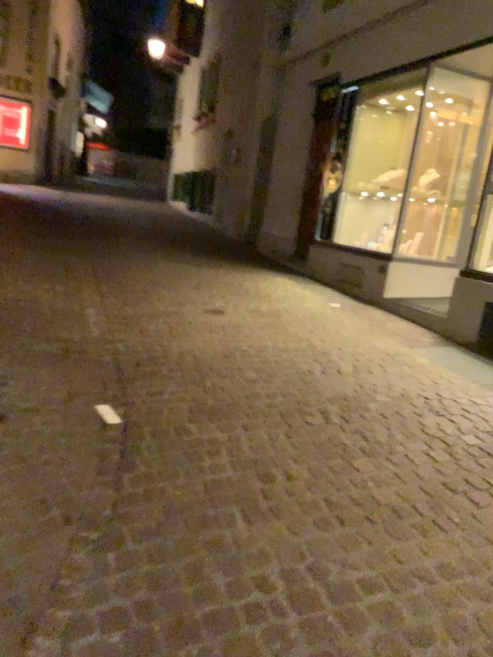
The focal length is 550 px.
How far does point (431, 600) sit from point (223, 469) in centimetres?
93

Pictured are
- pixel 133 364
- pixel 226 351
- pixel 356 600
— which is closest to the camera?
pixel 356 600

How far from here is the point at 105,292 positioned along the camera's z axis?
4695 millimetres

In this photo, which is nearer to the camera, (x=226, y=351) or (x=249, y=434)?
(x=249, y=434)

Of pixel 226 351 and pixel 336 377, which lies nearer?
pixel 336 377

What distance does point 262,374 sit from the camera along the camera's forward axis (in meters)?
3.31

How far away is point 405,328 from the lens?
4.78 m

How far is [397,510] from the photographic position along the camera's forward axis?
6.88 feet

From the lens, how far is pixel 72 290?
15.1ft

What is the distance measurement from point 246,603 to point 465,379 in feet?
8.22

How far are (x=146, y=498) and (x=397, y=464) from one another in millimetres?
1105

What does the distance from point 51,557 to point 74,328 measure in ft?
7.05

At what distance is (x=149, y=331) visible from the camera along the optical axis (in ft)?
12.7

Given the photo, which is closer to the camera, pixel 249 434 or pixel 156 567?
pixel 156 567

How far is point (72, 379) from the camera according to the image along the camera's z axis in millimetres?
2918

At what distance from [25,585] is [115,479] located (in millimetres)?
572

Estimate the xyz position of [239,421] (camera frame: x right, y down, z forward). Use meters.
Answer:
(-0.03, 0.49, 2.71)

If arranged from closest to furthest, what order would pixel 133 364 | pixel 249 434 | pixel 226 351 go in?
1. pixel 249 434
2. pixel 133 364
3. pixel 226 351

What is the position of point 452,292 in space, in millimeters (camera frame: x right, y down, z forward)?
(1702, -237, 4547)

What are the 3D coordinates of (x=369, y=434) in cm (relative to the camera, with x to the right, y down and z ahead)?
(61, 55, 269)

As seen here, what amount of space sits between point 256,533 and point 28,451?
3.23 feet

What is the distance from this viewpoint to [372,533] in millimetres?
1951

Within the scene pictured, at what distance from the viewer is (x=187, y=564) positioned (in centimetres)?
175
